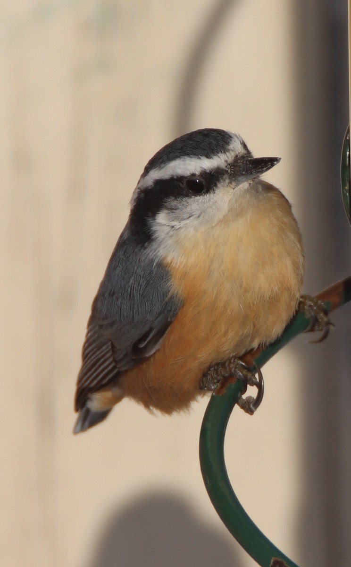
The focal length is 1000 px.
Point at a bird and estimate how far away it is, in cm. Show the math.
Position in the image: (189, 277)
Opposite edges: (78, 431), (252, 157)
Size in the image = sqrt((252 - 78)^2 + (431 - 157)^2) = 325 px
Actual size ≈ 8.6 cm
Depth = focal length * actual size / size in the image = 1000 * 8.6 / 325 = 26.5 cm
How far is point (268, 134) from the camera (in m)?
0.354
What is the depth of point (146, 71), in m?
0.347
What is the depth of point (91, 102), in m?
0.345
